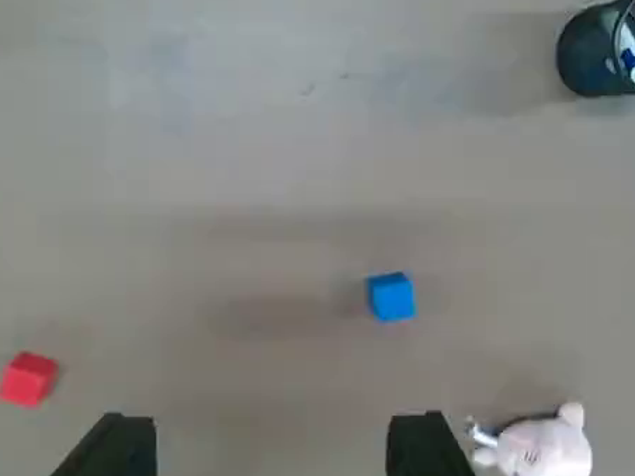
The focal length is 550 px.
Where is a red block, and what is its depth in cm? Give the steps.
Pixel: (30, 377)
Endpoints: (20, 403), (36, 354)
Span in pixels = √((36 - 20)² + (403 - 354)²) = 52 px
Physical span ≈ 4.6 cm
Distance from the camera = focal length · physical span / span in pixels = 550 · 4.6 / 52 = 48.7 cm
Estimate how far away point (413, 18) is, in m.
0.482
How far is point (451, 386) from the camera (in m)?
0.571
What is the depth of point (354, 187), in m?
0.513
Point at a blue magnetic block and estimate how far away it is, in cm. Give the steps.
Pixel: (392, 302)
Endpoints: (388, 275), (394, 321)
Span in pixels = √((394 - 388)² + (321 - 275)²) = 46 px
Physical span ≈ 4.4 cm
Distance from the camera = focal length · physical span / span in pixels = 550 · 4.4 / 46 = 52.6 cm
